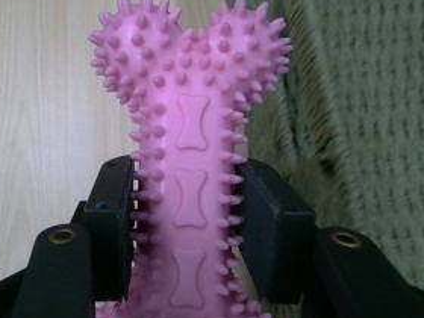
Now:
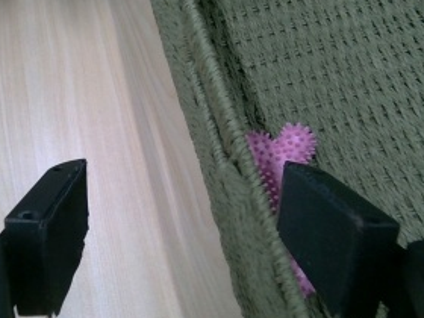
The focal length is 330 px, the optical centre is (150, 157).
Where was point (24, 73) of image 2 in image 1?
[66, 12]
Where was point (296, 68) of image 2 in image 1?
[374, 57]
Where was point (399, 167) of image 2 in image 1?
out of view
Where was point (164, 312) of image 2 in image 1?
hidden
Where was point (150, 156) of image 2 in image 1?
hidden
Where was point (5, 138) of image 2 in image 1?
[37, 82]
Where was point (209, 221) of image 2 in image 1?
hidden
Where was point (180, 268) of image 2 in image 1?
hidden
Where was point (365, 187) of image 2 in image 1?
out of view
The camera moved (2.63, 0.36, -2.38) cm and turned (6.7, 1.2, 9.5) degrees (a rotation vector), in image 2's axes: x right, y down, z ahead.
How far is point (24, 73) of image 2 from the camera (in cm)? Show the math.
Match in image 1: (66, 12)
Lens distortion: small
Corrected for the turn = (66, 12) rotated by (-6.7, -1.2, -9.5) degrees = (43, 71)
Parallax in x = 43 - 24 = 19 px
Pixels from centre = 43 - 150 = -107 px
Depth = (focal length * move right - pixels from centre * move ahead) / parallax = (330 * 2.63 - (-107) * (-2.38)) / 19 = (867.9 - 254.66) / 19 = 613.24 / 19 = 32.3 cm
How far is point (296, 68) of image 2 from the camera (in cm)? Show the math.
Match in image 1: (374, 57)
Lens distortion: small
Corrected for the turn = (374, 57) rotated by (-6.7, -1.2, -9.5) degrees = (341, 66)
Parallax in x = 341 - 296 = 45 px
Pixels from centre = 341 - 150 = 191 px
Depth = (focal length * move right - pixels from centre * move ahead) / parallax = (330 * 2.63 - 191 * (-2.38)) / 45 = (867.9 - (-454.58)) / 45 = 1322.48 / 45 = 29.4 cm
